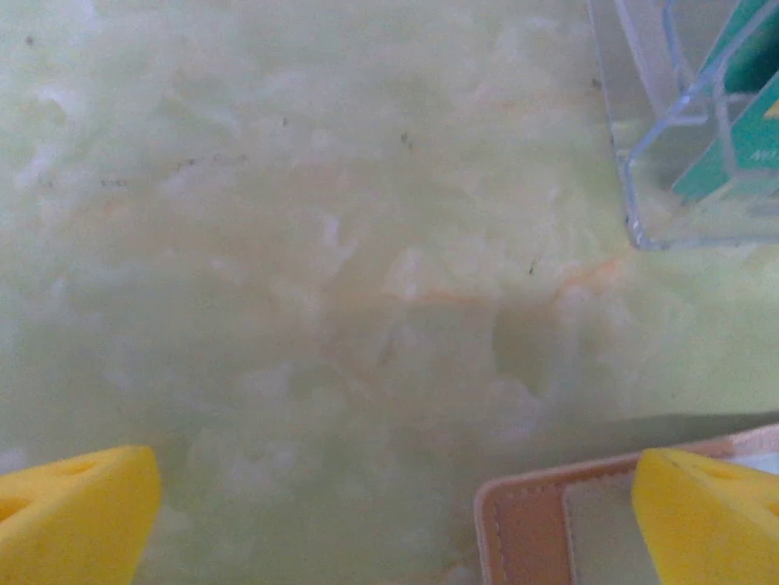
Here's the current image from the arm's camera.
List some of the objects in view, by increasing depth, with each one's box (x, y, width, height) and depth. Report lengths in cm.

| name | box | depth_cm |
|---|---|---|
| green card | [673, 74, 106, 127] | 10.0 |
| brown leather wallet | [475, 424, 304, 161] | 10.2 |
| clear plastic container | [589, 0, 190, 250] | 10.7 |

